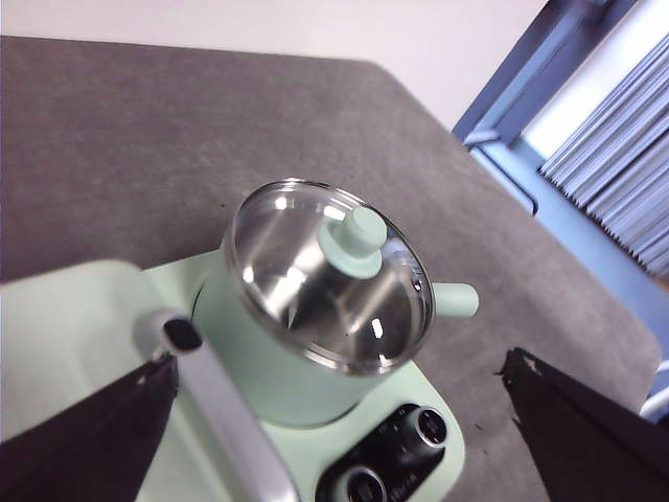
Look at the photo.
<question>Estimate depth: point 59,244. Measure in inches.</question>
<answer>15.7</answer>
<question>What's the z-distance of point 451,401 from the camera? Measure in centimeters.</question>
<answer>49.8</answer>
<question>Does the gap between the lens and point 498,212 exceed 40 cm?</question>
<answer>yes</answer>
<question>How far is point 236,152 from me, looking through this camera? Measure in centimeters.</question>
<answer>59.0</answer>
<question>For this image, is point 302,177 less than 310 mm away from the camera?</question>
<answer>no</answer>
